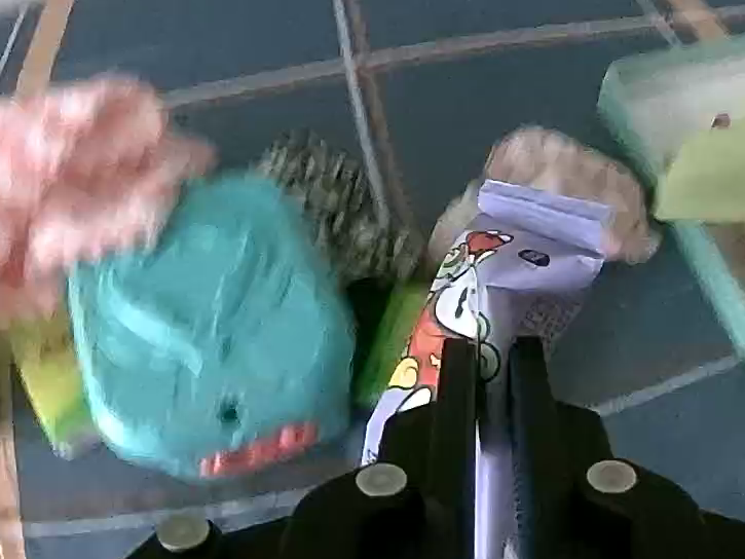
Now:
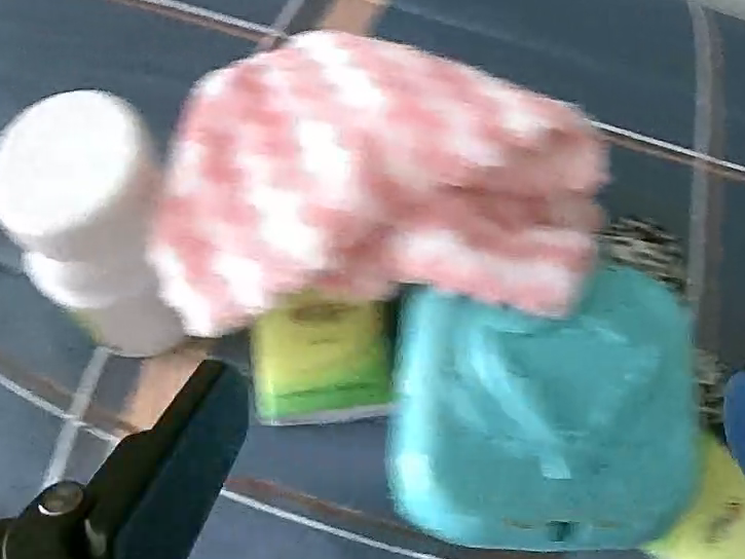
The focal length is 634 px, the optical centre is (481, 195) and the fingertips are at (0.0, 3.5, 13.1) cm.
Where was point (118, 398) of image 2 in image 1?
out of view
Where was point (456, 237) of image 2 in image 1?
[65, 219]
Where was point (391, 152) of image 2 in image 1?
out of view
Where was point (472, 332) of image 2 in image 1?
[103, 286]
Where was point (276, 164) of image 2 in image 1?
out of view
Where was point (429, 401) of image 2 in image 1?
[91, 354]
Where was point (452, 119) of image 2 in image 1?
[29, 133]
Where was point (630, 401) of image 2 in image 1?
[235, 280]
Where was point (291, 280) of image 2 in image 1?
out of view
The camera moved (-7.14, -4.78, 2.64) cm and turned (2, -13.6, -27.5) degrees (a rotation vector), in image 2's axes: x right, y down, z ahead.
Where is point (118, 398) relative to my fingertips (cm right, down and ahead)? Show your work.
Match in image 1: out of view, so can't triangulate
Depth by eye ~ 20.6 cm
Right of the camera ~ -14.0 cm
Down from the camera ~ 7.8 cm
From the fingertips = (right, down, depth) - fingertips = (-14.0, 7.8, 20.6) - (0.0, 3.5, 13.1) = (-14.0, 4.3, 7.5) cm
If I closed now, would that point be between the fingertips? no
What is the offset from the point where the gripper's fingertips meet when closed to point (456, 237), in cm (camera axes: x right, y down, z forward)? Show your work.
Match in image 1: (65, 219)
Lens distortion: too large to triangulate
Depth by eye ~ 16.3 cm
Right of the camera = (x - centre x) * depth / focal length = (456 - 481) * 16.3 / 634 = -0.6 cm
Down from the camera = (y - centre y) * depth / focal length = (237 - 195) * 16.3 / 634 = 1.1 cm
From the fingertips = (right, down, depth) - fingertips = (-0.6, 1.1, 16.3) - (0.0, 3.5, 13.1) = (-0.6, -2.4, 3.2) cm
If I closed now, would that point be between the fingertips? no
